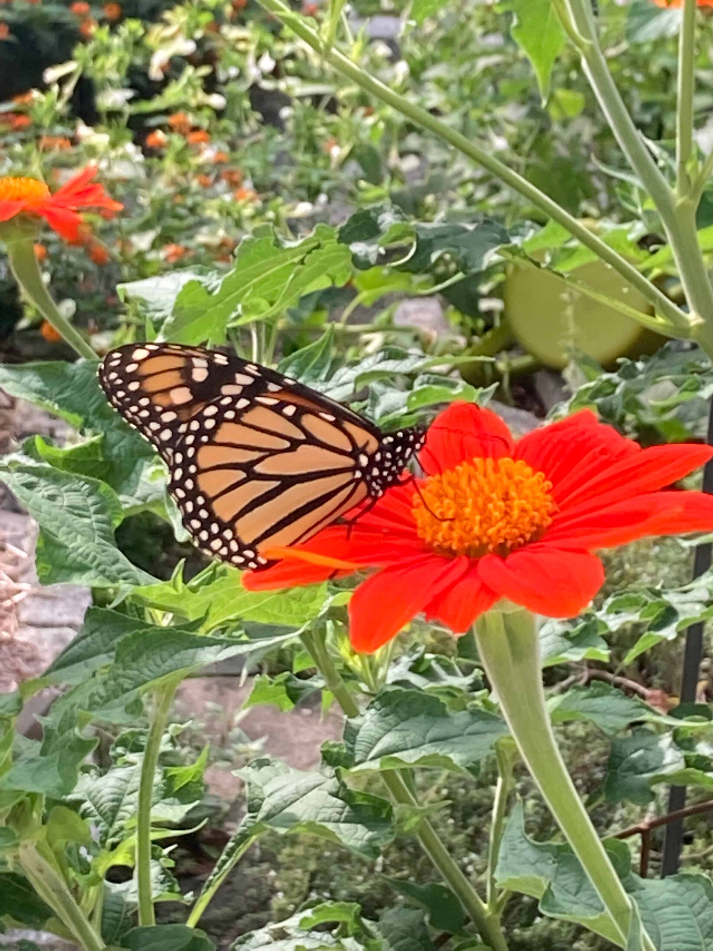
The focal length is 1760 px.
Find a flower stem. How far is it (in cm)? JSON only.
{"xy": [147, 800], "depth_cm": 35.2}
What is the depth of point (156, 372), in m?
0.358
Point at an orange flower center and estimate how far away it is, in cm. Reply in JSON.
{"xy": [483, 508], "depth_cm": 30.6}
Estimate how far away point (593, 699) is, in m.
0.393
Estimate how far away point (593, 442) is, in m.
0.328
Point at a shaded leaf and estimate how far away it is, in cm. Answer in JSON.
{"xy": [419, 732], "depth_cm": 35.6}
